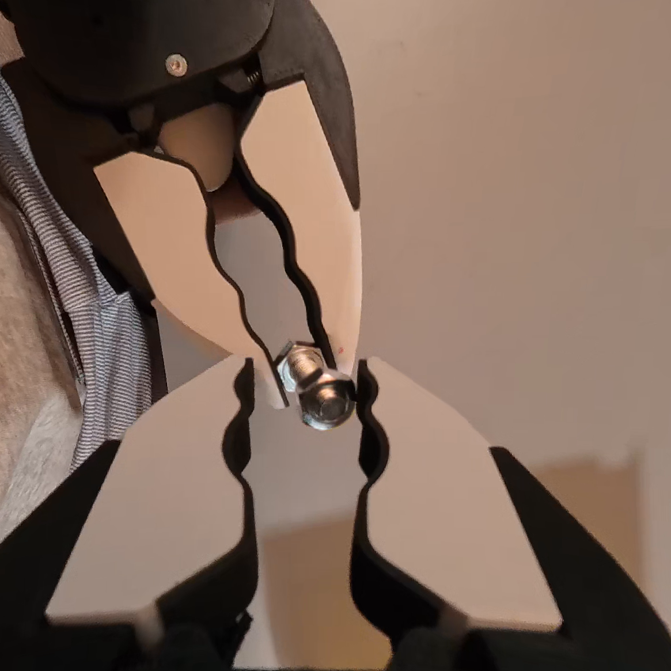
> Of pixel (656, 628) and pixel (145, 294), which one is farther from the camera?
The more distant is pixel (145, 294).
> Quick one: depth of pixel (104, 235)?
Its depth is about 13.8 centimeters.
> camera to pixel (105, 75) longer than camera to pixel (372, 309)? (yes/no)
No
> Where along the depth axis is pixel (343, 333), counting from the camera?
The camera is 15.5 centimeters from pixel (343, 333).
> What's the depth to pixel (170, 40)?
13.7 centimeters from the camera.
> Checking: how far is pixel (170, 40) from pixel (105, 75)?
About 2.0 centimeters.
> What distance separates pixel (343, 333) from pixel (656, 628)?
It's about 11.0 centimeters.
